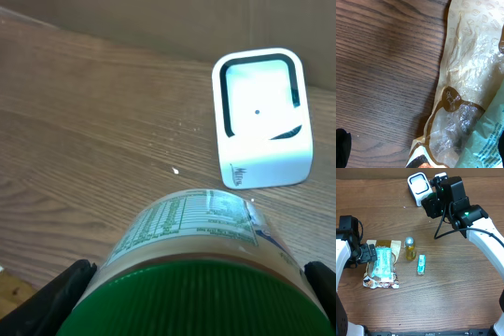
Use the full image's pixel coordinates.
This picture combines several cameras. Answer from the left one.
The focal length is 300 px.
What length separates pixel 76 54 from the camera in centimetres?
48.7

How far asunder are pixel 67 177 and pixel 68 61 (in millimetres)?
200

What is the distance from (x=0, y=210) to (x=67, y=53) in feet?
0.84

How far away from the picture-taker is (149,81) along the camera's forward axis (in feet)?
1.39

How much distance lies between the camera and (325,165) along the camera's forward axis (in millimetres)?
306

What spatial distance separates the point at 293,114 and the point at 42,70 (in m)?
0.39

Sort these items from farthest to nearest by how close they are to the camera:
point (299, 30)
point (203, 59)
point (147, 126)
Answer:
point (203, 59)
point (147, 126)
point (299, 30)

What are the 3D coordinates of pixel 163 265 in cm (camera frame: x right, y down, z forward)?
(-0.1, 2.1, 6.6)

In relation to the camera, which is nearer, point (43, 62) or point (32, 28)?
point (43, 62)

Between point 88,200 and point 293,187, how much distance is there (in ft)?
0.76

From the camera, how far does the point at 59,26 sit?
533mm

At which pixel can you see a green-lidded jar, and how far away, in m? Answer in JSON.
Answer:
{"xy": [191, 252], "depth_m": 0.068}

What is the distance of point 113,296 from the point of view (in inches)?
2.54

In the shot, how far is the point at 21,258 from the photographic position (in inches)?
13.86

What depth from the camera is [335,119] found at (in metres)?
0.33

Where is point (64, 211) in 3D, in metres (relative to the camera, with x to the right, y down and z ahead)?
(-0.116, 0.050, 0.365)

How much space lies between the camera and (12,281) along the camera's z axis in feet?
1.11

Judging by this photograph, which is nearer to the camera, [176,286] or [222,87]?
[176,286]
